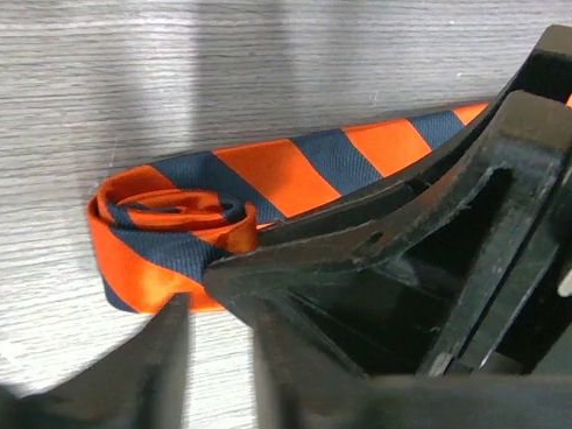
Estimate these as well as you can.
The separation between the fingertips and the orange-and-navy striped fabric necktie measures 0.04 metres.
